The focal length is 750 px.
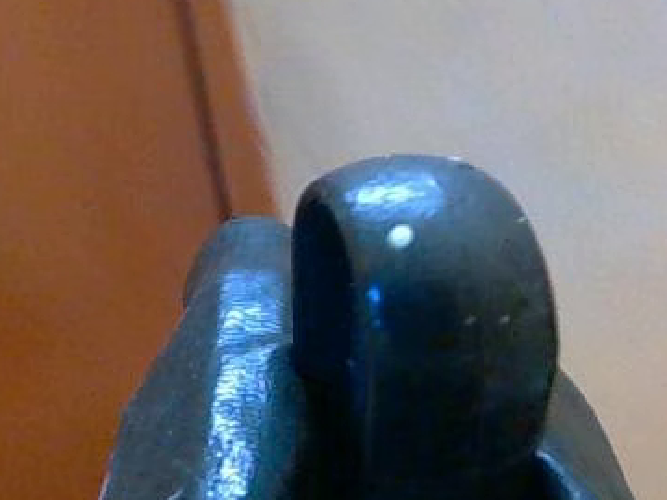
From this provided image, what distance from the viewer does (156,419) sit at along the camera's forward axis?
0.204 ft

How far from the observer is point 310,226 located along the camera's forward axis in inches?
2.38

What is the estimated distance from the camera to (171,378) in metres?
0.065

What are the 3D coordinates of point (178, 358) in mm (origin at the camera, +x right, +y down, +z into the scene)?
(-14, 10, 66)

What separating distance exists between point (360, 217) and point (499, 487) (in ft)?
0.075

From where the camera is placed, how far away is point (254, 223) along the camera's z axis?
0.089 m

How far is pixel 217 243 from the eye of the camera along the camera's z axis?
0.085m

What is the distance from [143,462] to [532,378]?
31 mm

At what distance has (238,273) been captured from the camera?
0.239 feet

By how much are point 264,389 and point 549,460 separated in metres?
0.023

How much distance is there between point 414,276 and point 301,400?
0.047 ft

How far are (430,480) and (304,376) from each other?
13 mm

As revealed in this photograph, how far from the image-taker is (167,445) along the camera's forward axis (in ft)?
0.193

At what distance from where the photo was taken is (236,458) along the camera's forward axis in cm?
5.6

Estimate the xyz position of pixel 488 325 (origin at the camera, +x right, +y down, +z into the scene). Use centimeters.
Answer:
(1.1, 0.5, 5.6)

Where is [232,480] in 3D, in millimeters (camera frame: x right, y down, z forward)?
(-7, 16, 54)

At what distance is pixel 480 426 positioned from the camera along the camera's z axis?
0.057 metres
